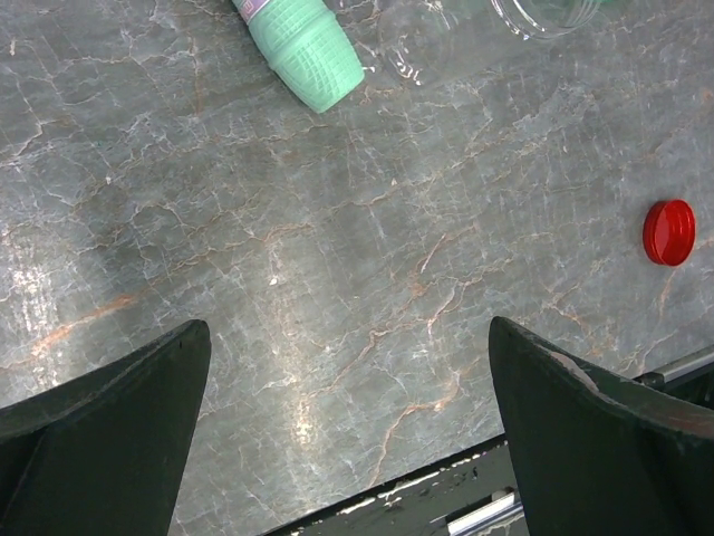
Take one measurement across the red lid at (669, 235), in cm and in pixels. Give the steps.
Real size ≈ 6.2 cm
Edges: (669, 200), (669, 265)
Apparent size = 265 - 200 = 65 px
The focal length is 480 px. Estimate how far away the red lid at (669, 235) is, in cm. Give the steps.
Distance from the camera = focal length × real size / apparent size = 480 × 6.2 / 65 = 45.8 cm
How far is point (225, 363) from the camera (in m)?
0.29
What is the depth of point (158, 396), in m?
0.11
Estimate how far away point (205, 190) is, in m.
0.27
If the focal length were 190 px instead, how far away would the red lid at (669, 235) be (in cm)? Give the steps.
Distance from the camera = focal length × real size / apparent size = 190 × 6.2 / 65 = 18.1 cm
